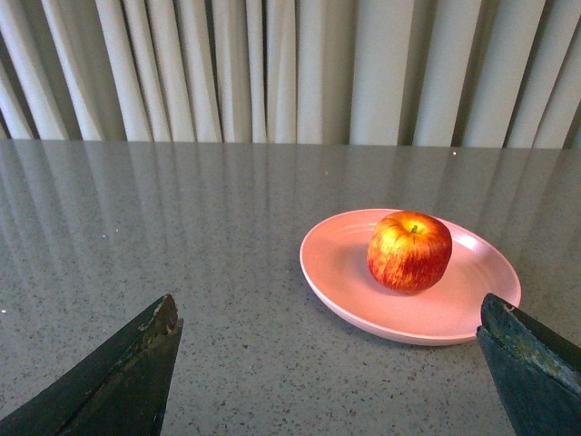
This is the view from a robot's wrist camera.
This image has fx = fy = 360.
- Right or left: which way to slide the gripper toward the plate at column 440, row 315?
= right
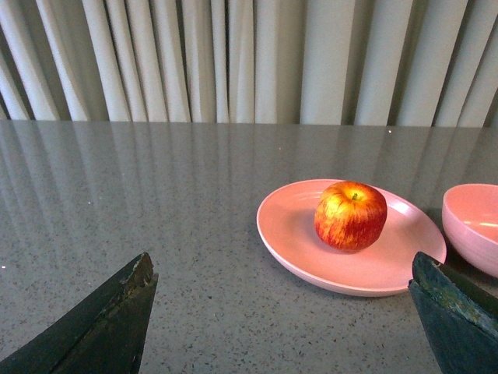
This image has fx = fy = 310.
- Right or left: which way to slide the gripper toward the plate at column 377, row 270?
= right
